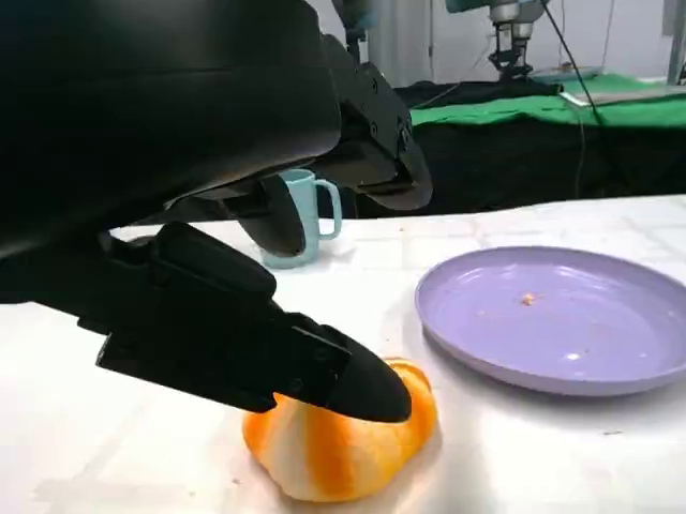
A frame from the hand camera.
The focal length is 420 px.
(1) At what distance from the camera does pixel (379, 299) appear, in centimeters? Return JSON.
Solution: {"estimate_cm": 38.4}
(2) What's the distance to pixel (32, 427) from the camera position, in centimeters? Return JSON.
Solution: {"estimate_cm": 27.0}
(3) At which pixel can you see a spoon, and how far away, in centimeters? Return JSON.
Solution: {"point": null, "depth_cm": null}
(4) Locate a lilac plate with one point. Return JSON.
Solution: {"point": [599, 368]}
